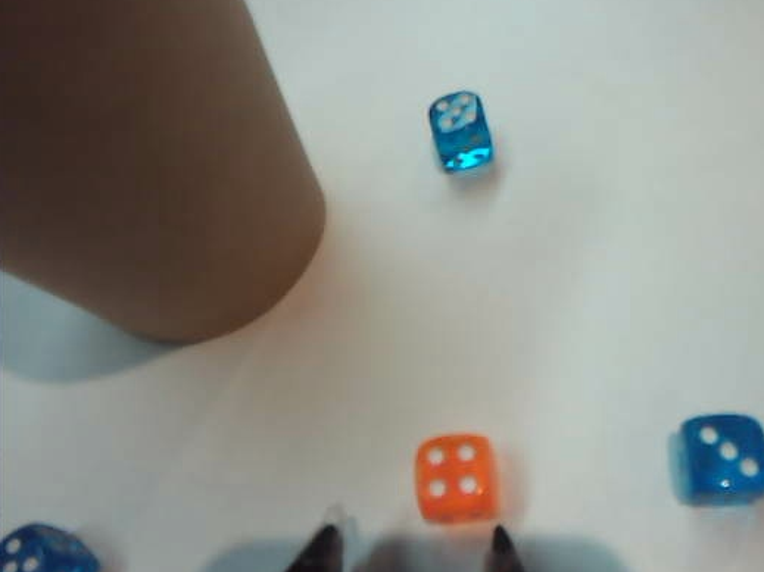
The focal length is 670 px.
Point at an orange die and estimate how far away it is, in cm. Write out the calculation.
Location: (458, 480)
Edge pixels: (452, 434), (460, 523)
Size in the image = √((460 − 452)² + (523 − 434)²) = 89 px
Physical size ≈ 1.3 cm
Depth = focal length × physical size / size in the image = 670 × 1.3 / 89 = 9.8 cm
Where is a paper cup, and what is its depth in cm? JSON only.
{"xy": [134, 137], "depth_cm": 8.8}
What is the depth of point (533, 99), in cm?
15.1
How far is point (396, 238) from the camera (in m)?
0.14
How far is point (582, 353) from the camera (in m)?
0.12
